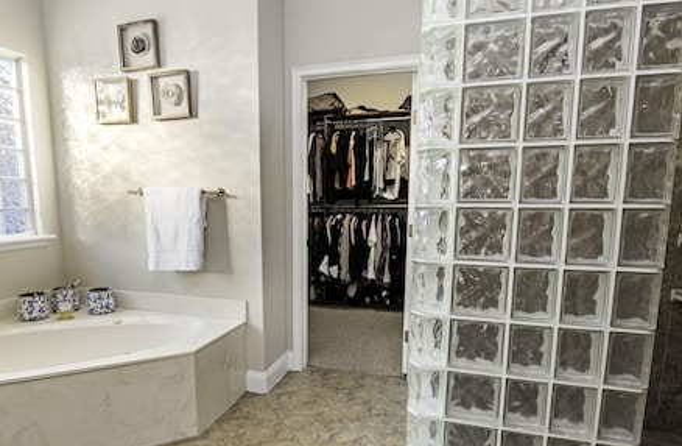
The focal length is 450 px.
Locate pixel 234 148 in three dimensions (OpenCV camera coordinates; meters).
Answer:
(-0.63, -0.42, 2.64)

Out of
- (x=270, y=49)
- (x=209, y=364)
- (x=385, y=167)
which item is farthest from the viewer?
(x=385, y=167)

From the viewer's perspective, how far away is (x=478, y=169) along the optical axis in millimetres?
1516

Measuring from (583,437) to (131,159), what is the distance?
2752 mm

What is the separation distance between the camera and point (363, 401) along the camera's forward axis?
8.58 ft

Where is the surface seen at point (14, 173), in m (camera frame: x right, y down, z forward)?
(-2.13, -0.32, 2.83)

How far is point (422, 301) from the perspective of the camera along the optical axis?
63.9 inches

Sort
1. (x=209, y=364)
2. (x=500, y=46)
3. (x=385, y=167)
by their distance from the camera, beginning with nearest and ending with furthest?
(x=500, y=46) < (x=209, y=364) < (x=385, y=167)

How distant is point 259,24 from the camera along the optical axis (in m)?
2.58

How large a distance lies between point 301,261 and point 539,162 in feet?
5.92

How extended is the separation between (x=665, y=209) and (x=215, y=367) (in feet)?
6.75

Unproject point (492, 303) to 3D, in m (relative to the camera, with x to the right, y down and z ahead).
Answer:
(0.51, 0.28, 1.54)

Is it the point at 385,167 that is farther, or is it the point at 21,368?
the point at 385,167

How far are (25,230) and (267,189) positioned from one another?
1.69m

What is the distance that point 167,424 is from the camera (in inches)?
82.3

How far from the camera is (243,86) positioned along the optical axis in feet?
8.52

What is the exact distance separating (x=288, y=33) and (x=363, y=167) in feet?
6.16

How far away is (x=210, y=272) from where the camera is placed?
2740 millimetres

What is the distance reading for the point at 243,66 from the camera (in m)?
2.59

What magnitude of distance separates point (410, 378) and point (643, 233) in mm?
900

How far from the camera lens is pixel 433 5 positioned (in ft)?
5.14

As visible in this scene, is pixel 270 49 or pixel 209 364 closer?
pixel 209 364

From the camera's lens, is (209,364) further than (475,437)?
Yes
